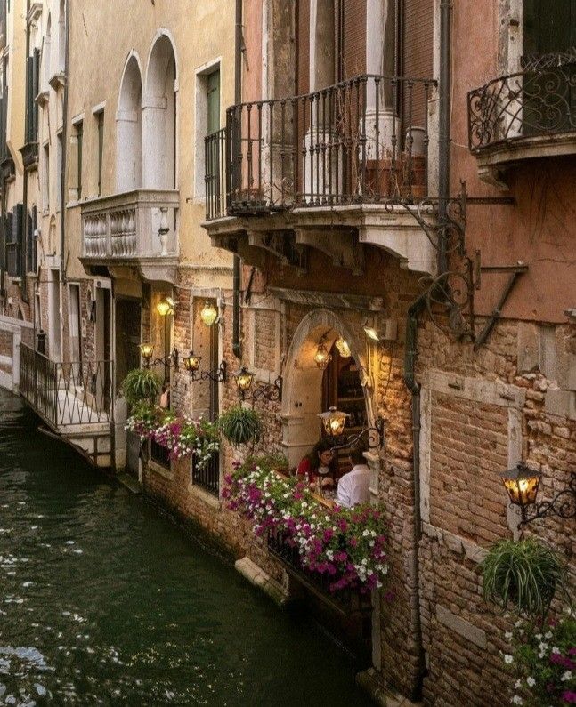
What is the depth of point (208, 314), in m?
10.844
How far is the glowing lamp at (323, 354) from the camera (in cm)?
909.4
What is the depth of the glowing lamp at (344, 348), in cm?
913.7
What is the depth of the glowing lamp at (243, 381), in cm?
982.8
